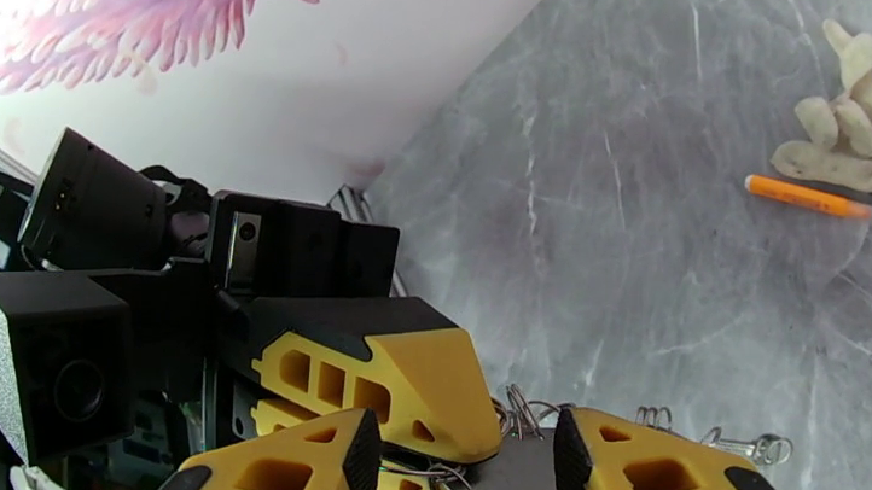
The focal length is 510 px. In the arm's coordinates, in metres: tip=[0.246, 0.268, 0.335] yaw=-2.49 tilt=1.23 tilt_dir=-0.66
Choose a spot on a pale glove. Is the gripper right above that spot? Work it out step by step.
Pale glove: at (856, 123)
Going straight down, the gripper lands at: (725, 460)
Offset right in the picture ≈ 0.185 m
Offset up in the picture ≈ 0.211 m
Picture right, in the arm's axes = (cos(yaw), sin(yaw)) = (cos(-2.49), sin(-2.49)) = (-0.795, -0.606)
Picture up, in the arm's axes = (-sin(yaw), cos(yaw)) = (0.606, -0.795)
Move = offset right * picture right + offset up * picture up = 0.185 * (-0.795, -0.606) + 0.211 * (0.606, -0.795) = (-0.019, -0.280) m
Goal = tip + move = (0.246, 0.268) + (-0.019, -0.280) = (0.227, -0.012) m
Length of the move = sqrt((-0.019)^2 + (-0.280)^2) = 0.281 m
Lined up (within 0.02 m)? 0.281 >= 0.02, so no
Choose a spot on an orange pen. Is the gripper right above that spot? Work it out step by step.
Orange pen: at (808, 196)
Going straight down, the gripper lands at: (725, 460)
Offset right in the picture ≈ 0.119 m
Offset up in the picture ≈ 0.182 m
Picture right, in the arm's axes = (cos(yaw), sin(yaw)) = (cos(-2.49), sin(-2.49)) = (-0.795, -0.606)
Picture up, in the arm's axes = (-sin(yaw), cos(yaw)) = (0.606, -0.795)
Move = offset right * picture right + offset up * picture up = 0.119 * (-0.795, -0.606) + 0.182 * (0.606, -0.795) = (0.016, -0.217) m
Goal = tip + move = (0.246, 0.268) + (0.016, -0.217) = (0.262, 0.051) m
Length of the move = sqrt(0.016^2 + (-0.217)^2) = 0.218 m
Lined up (within 0.02 m)? 0.218 >= 0.02, so no
